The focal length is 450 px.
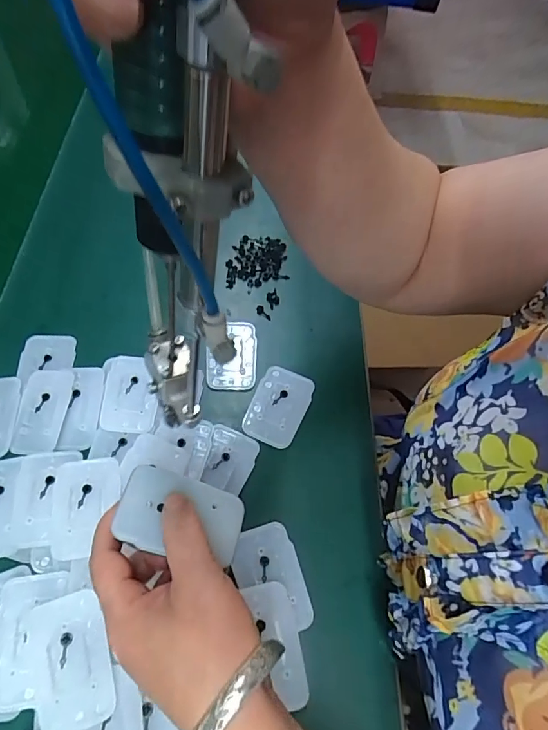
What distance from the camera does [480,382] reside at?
250 millimetres

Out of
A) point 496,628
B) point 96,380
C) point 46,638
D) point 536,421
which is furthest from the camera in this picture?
point 96,380

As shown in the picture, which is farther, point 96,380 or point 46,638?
point 96,380

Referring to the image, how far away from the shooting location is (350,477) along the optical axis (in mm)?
387

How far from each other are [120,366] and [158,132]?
0.28 metres

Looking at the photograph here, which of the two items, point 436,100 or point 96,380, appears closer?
point 96,380

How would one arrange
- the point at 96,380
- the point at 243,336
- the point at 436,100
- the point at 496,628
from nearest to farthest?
the point at 496,628 → the point at 96,380 → the point at 243,336 → the point at 436,100

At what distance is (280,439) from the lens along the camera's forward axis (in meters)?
0.37

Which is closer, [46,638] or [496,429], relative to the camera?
[496,429]

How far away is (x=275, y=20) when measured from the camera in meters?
0.14

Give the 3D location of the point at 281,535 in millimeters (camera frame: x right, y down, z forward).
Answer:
(4, 125, 338)

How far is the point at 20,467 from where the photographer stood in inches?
13.05

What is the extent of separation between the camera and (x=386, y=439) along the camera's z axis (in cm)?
46.3

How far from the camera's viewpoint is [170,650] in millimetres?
198

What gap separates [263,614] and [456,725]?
0.13m

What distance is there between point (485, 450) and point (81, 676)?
262mm

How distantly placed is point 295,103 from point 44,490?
301 mm

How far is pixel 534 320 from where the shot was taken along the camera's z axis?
0.25 meters

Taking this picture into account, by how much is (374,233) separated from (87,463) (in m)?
0.26

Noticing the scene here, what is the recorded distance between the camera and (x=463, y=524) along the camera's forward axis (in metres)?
0.22

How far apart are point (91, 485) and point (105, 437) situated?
0.136 ft

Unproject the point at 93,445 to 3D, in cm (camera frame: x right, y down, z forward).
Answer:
(-14.3, 6.3, 34.4)

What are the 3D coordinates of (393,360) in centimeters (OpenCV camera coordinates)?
(22.4, -1.1, 87.6)
